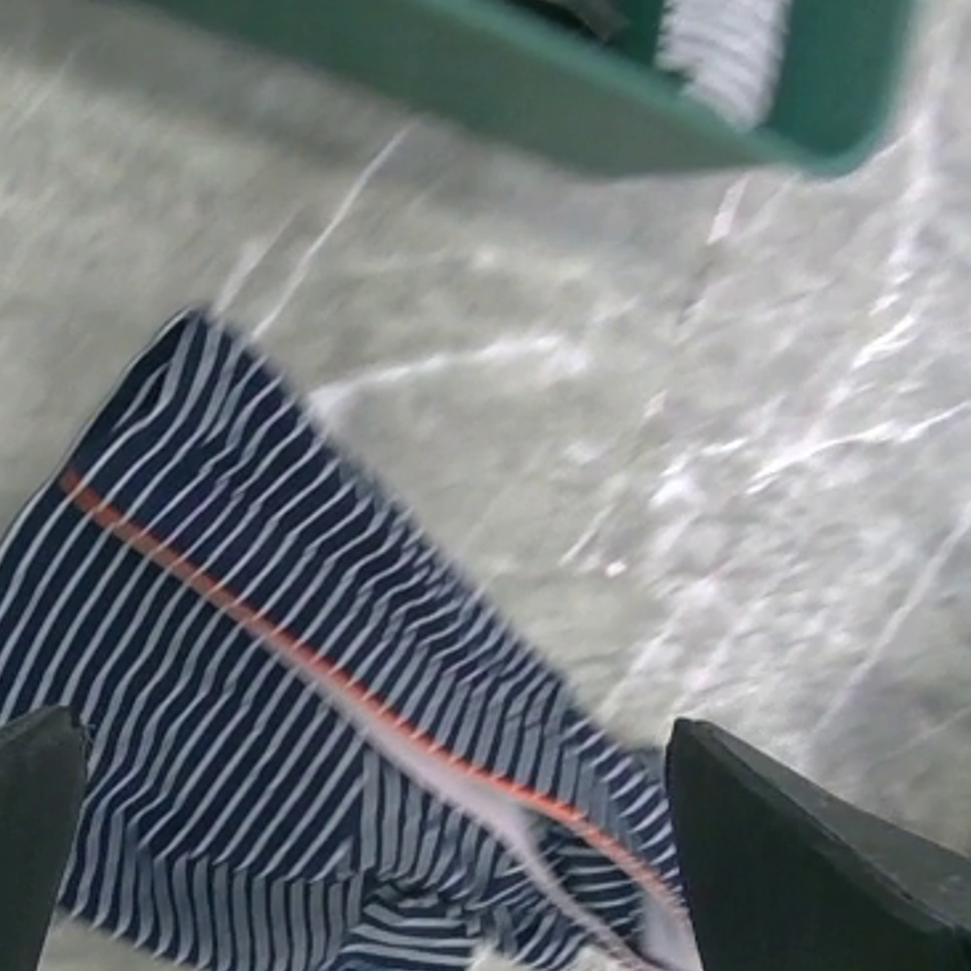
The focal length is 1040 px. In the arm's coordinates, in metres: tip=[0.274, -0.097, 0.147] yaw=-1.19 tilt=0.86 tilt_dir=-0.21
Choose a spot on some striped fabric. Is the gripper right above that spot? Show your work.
Striped fabric: pixel (351, 786)
Where the gripper would land: (110, 596)
Gap right in the picture ≈ 0.061 m
Gap up in the picture ≈ -0.058 m
Picture right, in the arm's axes = (cos(yaw), sin(yaw)) = (cos(-1.19), sin(-1.19)) = (0.372, -0.928)
Picture up, in the arm's axes = (-sin(yaw), cos(yaw)) = (0.928, 0.372)
Move = gap right · picture right + gap up · picture up = 0.061 · (0.372, -0.928) + (-0.058) · (0.928, 0.372) = (-0.031, -0.078) m
Goal = tip + move = (0.274, -0.097) + (-0.031, -0.078) = (0.243, -0.175) m
Length of the move = √((-0.031)² + (-0.078)²) = 0.084 m
Lined up (within 0.02 m)? 0.084 ≥ 0.02, so no
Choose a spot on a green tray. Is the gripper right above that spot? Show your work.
Green tray: pixel (415, 35)
Where the gripper would land: (110, 596)
Gap right in the picture ≈ 0.051 m
Gap up in the picture ≈ 0.121 m
Picture right, in the arm's axes = (cos(yaw), sin(yaw)) = (cos(-1.19), sin(-1.19)) = (0.372, -0.928)
Picture up, in the arm's axes = (-sin(yaw), cos(yaw)) = (0.928, 0.372)
Move = gap right · picture right + gap up · picture up = 0.051 · (0.372, -0.928) + 0.121 · (0.928, 0.372) = (0.131, -0.002) m
Goal = tip + move = (0.274, -0.097) + (0.131, -0.002) = (0.405, -0.099) m
Length of the move = √(0.131² + (-0.002)²) = 0.131 m
Lined up (within 0.02 m)? 0.131 ≥ 0.02, so no
